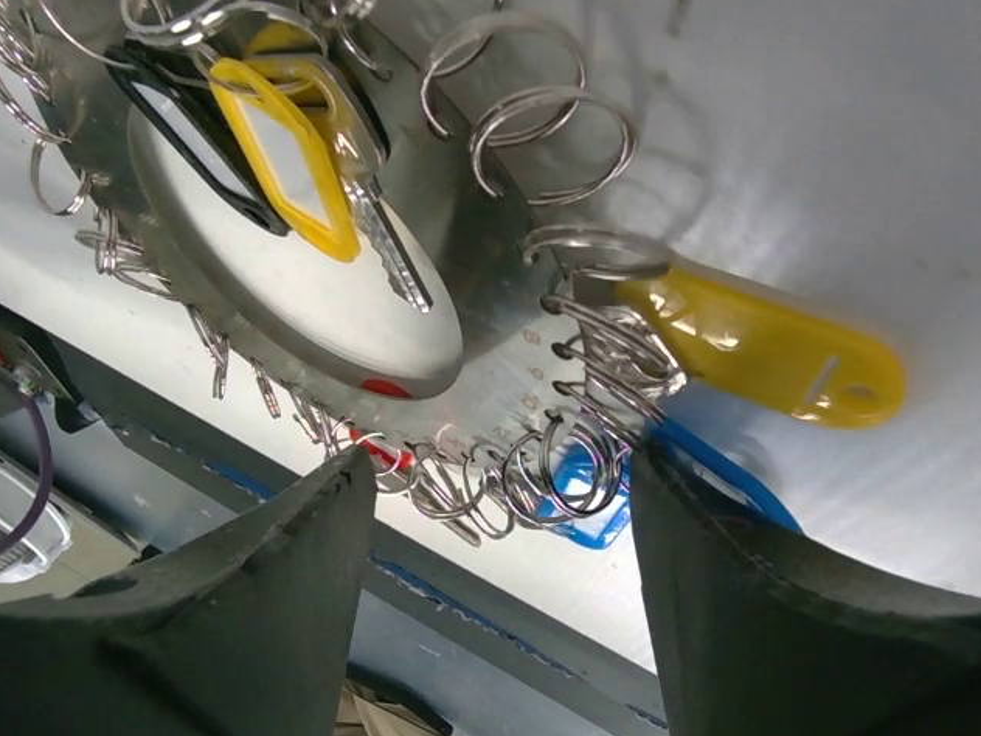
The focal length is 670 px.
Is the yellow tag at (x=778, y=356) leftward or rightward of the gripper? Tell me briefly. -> To reach the yellow tag at (x=778, y=356), the hand has to go right.
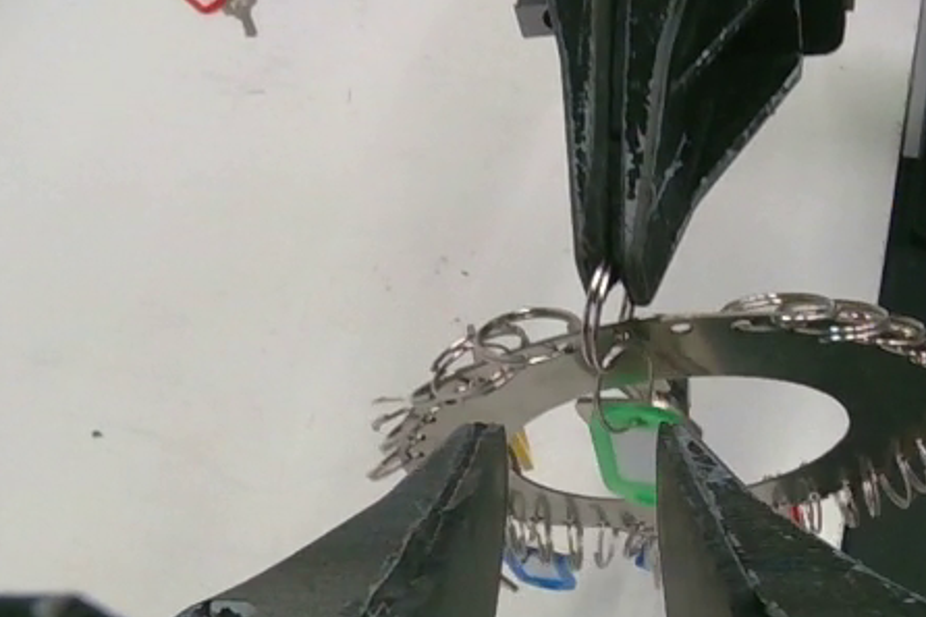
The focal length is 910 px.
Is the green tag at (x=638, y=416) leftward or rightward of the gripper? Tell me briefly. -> To reach the green tag at (x=638, y=416), the hand has to go right.
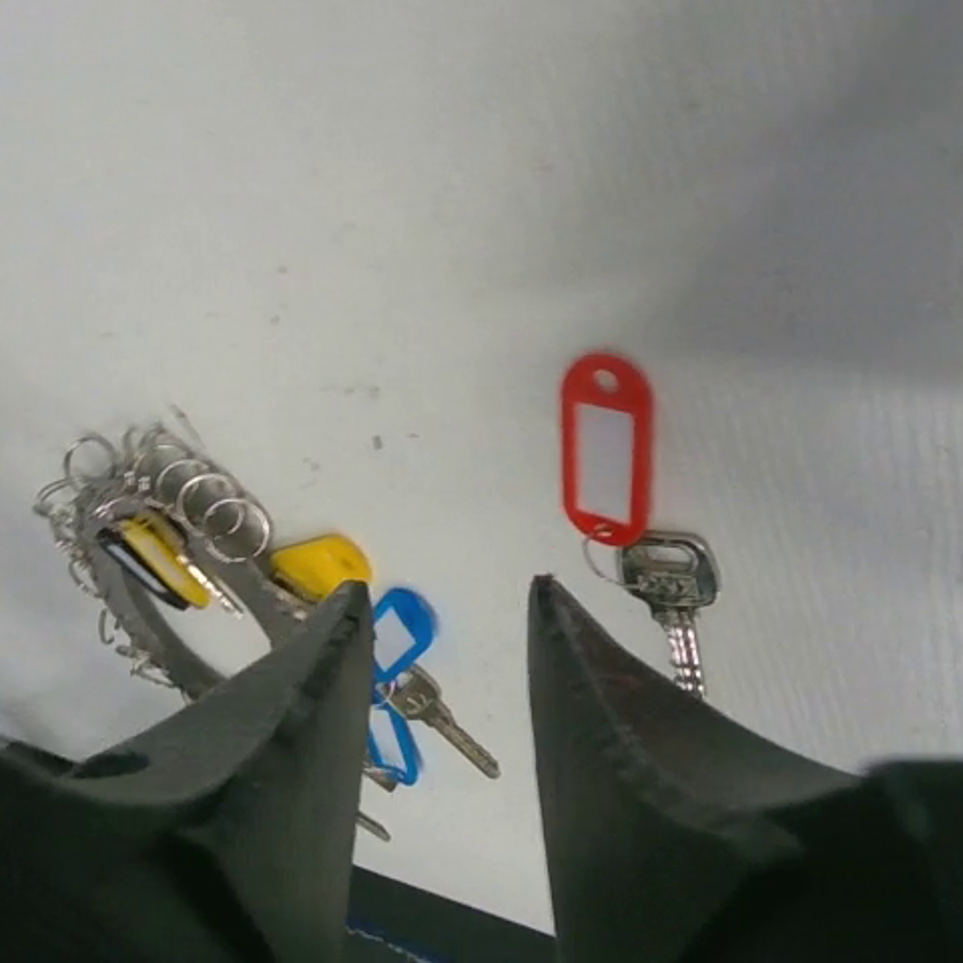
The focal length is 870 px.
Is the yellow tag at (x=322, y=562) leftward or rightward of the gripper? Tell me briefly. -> To reach the yellow tag at (x=322, y=562), the hand has to go left.
